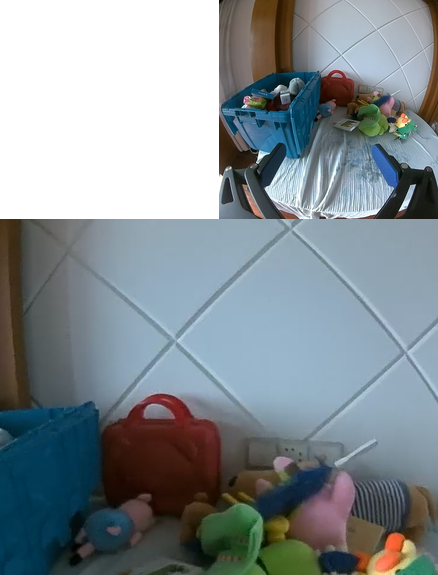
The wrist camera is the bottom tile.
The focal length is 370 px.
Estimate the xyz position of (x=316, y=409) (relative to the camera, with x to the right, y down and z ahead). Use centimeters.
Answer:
(24.7, 2.5, 91.6)

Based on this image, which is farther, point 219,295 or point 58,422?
point 219,295

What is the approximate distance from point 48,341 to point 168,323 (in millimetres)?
350

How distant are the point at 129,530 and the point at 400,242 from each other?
959mm

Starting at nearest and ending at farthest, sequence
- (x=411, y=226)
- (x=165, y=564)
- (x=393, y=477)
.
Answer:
(x=165, y=564)
(x=411, y=226)
(x=393, y=477)

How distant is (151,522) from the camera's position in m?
0.800

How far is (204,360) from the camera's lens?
3.054 feet

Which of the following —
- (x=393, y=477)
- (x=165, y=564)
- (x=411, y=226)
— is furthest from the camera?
(x=393, y=477)

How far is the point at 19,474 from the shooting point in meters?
0.490

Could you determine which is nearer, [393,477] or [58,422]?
[58,422]

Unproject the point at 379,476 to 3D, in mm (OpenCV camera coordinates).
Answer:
(439, 196, 916)

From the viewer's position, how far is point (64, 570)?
629 mm

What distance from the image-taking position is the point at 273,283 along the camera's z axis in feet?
2.881

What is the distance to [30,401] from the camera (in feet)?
3.146

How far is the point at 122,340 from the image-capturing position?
945mm

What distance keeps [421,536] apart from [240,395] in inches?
22.32

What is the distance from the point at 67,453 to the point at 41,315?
0.505 m

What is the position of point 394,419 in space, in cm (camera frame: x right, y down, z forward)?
(46.0, 3.8, 89.1)

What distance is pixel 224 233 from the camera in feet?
2.849

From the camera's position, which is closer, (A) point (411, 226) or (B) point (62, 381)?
(A) point (411, 226)

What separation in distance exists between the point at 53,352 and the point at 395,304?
36.05 inches

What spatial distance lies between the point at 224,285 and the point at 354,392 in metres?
0.418

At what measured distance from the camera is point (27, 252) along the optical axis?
3.027ft
